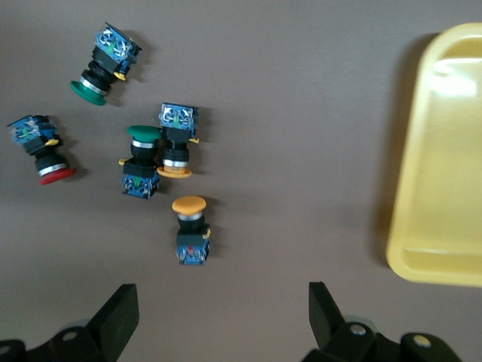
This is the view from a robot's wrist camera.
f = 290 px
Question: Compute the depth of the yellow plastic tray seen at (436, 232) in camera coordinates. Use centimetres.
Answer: 34.0 cm

